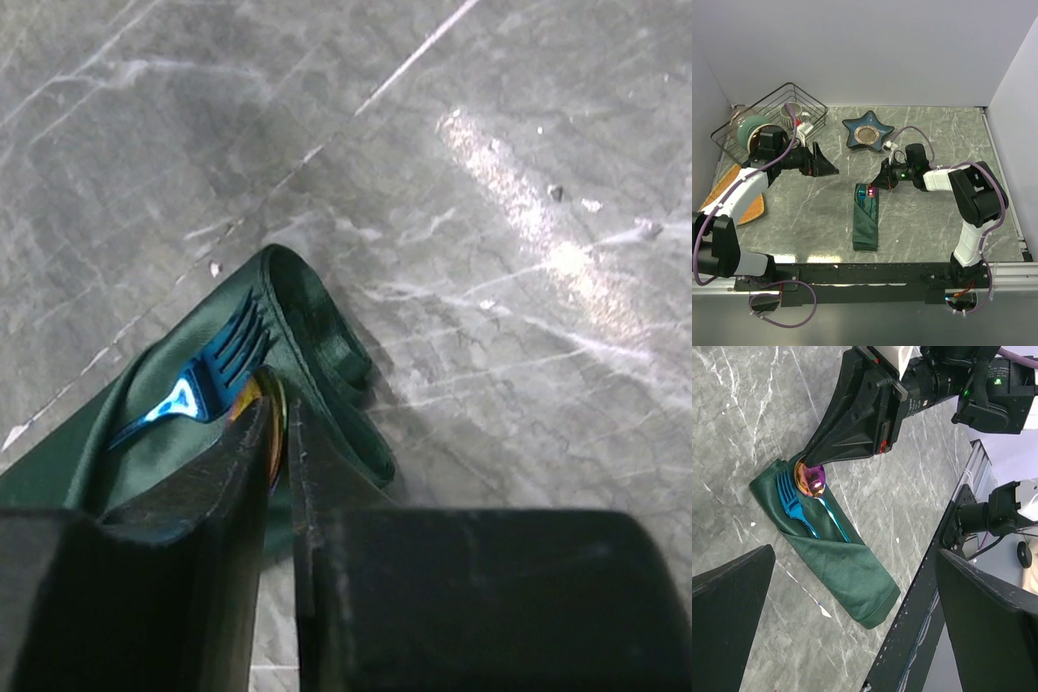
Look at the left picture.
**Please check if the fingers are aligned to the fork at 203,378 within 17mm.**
No.

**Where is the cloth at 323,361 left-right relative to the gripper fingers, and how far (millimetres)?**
Right 13mm.

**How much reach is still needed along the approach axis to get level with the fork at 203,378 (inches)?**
1.2in.

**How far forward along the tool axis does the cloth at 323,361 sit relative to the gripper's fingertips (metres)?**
0.022m.

